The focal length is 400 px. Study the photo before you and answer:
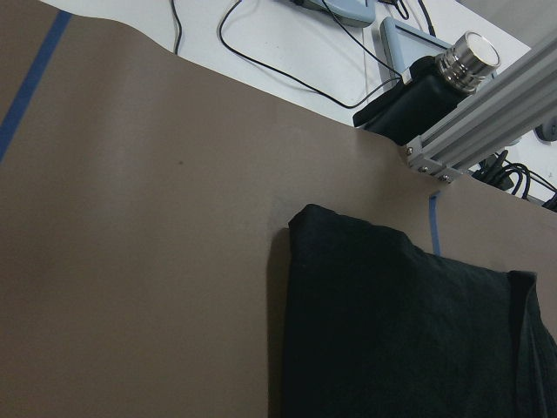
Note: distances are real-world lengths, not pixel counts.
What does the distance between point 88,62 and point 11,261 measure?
0.17 metres

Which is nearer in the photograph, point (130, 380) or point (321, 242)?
point (130, 380)

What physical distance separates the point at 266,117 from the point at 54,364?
0.27 metres

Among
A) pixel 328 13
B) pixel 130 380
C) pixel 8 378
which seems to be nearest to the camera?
pixel 8 378

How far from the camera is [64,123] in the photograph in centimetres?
30.0

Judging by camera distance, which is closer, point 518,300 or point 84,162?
point 84,162

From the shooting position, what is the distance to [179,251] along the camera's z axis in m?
0.30

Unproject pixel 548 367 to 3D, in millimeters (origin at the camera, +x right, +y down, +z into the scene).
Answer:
(265, 154, 394)

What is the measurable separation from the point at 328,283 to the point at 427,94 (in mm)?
225

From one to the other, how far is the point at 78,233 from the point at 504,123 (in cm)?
38.3

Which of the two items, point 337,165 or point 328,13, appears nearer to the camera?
point 337,165

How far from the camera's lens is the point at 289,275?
32.9 cm

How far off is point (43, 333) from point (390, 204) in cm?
32.3

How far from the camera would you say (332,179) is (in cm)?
40.0

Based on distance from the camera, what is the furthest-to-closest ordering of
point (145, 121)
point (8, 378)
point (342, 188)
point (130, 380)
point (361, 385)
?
point (342, 188), point (145, 121), point (361, 385), point (130, 380), point (8, 378)

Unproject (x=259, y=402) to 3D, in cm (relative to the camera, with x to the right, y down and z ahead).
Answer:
(-1.3, 13.5, 28.5)

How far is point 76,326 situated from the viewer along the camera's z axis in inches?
9.93

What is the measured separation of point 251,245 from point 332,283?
0.242 feet

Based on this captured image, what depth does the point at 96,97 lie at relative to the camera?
32.0 centimetres

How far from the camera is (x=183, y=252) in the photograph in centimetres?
30.4

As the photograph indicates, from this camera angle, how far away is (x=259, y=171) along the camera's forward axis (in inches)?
14.39

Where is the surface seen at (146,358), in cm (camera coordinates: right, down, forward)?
(-8.6, 9.6, 26.4)

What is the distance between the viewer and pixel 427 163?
1.476 ft
